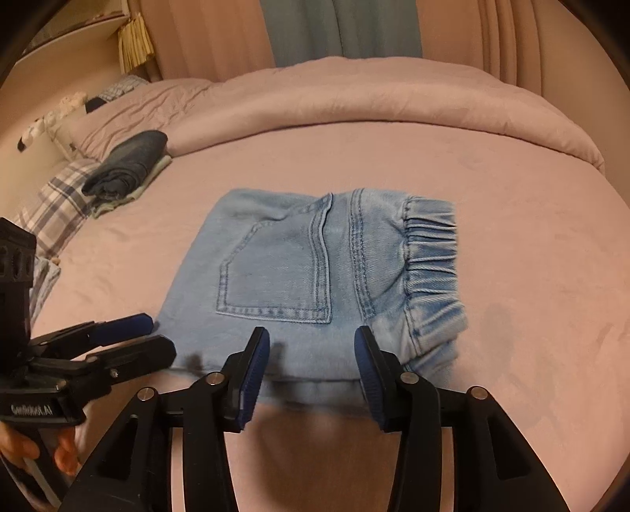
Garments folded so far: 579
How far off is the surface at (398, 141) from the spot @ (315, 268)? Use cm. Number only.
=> 31.5
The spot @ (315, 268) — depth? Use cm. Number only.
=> 16.1
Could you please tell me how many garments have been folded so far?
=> So far, 579 garments have been folded.
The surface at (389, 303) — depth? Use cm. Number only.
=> 13.2
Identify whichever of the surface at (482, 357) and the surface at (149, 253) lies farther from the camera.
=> surface at (149, 253)
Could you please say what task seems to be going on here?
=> Folding clothes on a bed
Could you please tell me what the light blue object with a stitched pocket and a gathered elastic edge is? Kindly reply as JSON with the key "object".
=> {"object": "folded denim garment"}
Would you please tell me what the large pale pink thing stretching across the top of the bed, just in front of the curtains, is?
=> It is a rolled or folded-back pink bed cover.
